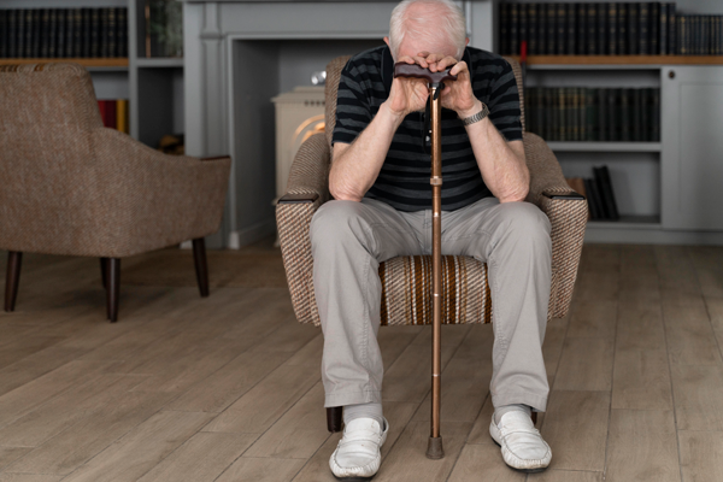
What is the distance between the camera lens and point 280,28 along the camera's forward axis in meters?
3.72

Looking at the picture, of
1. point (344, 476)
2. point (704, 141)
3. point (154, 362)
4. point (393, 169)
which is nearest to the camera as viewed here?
point (344, 476)

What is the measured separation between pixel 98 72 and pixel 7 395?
10.5 feet

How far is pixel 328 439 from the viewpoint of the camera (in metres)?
1.58

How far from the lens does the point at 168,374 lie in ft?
6.61

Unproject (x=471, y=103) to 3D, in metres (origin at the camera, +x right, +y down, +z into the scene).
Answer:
(0.20, -0.25, 1.50)

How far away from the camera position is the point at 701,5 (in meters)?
4.16

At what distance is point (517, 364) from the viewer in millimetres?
1488

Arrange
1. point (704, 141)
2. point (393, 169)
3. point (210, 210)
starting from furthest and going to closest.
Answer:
point (704, 141)
point (210, 210)
point (393, 169)

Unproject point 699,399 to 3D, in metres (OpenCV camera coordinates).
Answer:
(0.72, 0.34, 1.78)

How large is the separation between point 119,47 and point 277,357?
274 cm

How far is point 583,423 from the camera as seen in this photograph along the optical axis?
64.9 inches

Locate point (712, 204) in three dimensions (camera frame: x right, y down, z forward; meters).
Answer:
(1.66, -0.17, 3.92)

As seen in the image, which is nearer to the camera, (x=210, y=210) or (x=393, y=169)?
(x=393, y=169)

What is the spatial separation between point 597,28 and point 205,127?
1939 mm

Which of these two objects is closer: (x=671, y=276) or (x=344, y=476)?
(x=344, y=476)

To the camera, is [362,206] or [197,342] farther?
[197,342]

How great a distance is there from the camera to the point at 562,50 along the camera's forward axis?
407cm

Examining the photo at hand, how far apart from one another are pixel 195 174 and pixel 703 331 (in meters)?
1.62

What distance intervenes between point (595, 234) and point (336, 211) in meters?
2.83

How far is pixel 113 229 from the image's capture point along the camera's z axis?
7.97 feet

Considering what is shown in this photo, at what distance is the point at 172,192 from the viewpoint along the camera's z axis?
2598mm

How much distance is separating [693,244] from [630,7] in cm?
117
